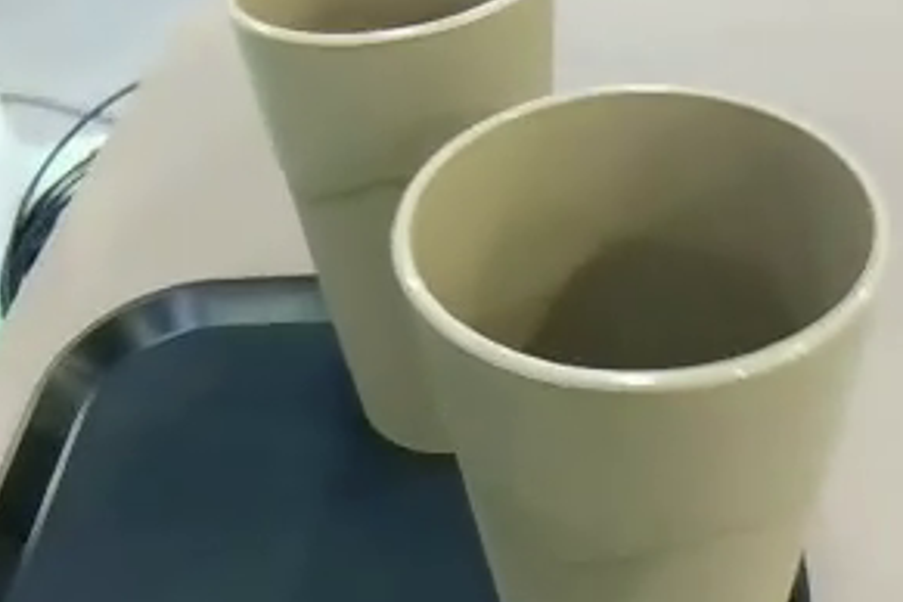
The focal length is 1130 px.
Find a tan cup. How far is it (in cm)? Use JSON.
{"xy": [640, 268], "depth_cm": 24.6}
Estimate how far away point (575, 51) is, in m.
0.55
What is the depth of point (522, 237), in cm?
23.1
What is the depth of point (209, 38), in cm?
58.7
